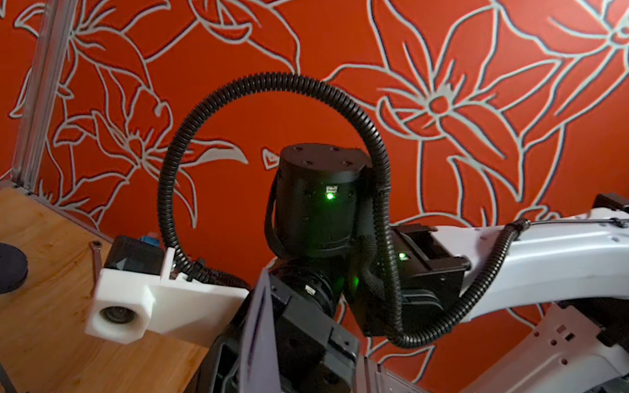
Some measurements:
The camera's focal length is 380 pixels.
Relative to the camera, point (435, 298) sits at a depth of 294 millimeters.
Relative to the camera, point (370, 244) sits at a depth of 282 millimeters.
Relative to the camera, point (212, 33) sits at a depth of 639 millimeters.
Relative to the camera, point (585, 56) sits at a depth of 633 millimeters.
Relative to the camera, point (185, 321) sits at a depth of 214 millimeters.
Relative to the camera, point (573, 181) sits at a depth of 682 millimeters.
